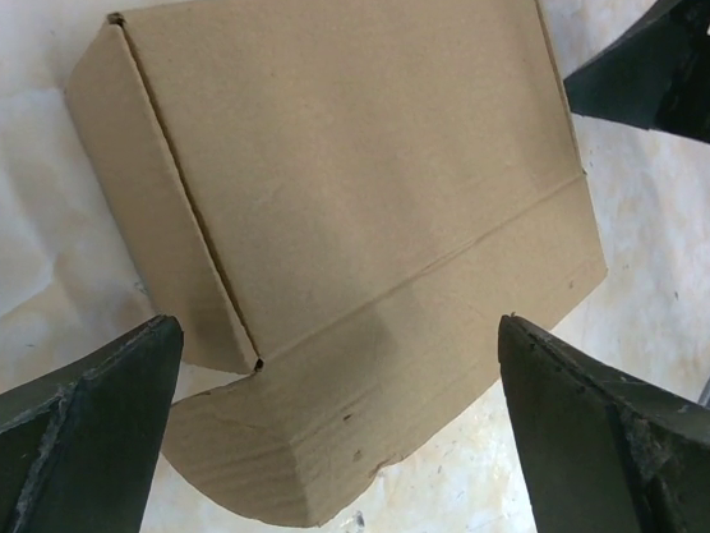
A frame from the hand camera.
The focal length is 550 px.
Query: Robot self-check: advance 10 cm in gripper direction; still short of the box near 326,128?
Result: No.
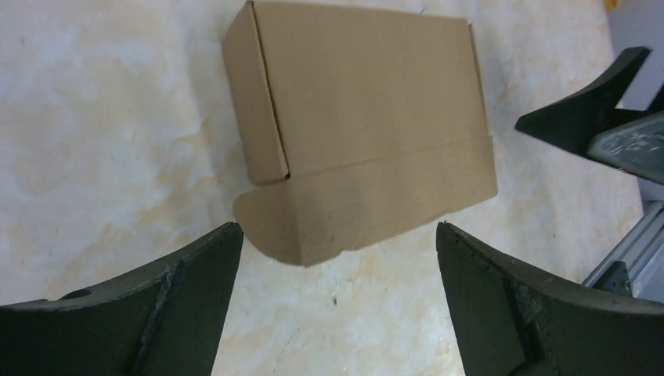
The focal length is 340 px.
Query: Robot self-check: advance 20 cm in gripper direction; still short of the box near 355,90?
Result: No.
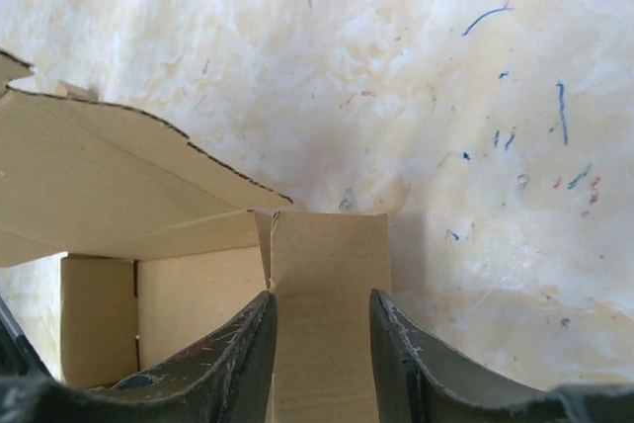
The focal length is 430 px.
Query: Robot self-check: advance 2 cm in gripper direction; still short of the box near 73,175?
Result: Yes.
